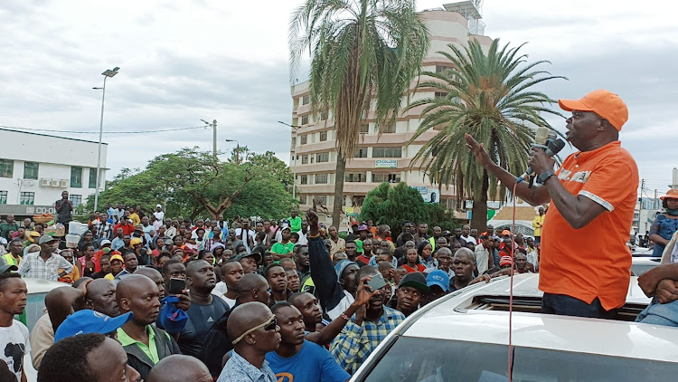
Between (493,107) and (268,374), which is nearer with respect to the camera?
(268,374)

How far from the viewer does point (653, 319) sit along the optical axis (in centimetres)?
280

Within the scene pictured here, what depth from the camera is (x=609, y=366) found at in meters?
2.28

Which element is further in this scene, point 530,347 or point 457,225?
point 457,225

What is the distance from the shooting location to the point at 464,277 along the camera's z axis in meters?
6.86

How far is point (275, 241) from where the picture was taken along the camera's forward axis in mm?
14625

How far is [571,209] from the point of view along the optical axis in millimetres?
2906

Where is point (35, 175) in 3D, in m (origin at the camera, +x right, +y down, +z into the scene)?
(-25.73, -1.34, 49.72)

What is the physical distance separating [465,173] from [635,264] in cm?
1413

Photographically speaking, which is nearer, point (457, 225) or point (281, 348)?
point (281, 348)

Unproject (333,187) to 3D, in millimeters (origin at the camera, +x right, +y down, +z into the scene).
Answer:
(-600, -323, 59875)

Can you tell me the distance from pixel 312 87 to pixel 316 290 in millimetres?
12976

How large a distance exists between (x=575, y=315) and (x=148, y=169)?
30241mm

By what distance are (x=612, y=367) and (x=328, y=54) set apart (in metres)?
15.8

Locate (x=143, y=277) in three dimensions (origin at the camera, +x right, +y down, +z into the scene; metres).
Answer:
(-1.33, 0.59, 3.98)

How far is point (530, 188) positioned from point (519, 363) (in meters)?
1.38

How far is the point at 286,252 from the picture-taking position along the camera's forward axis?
38.3 feet

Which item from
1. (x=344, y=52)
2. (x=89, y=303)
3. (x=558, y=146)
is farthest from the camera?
(x=344, y=52)

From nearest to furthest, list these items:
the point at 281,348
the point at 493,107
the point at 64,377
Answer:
the point at 64,377 → the point at 281,348 → the point at 493,107

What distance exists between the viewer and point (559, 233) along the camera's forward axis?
3.16 meters

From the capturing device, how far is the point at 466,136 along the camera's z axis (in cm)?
355

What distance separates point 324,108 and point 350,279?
483 inches

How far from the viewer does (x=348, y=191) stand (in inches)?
2274
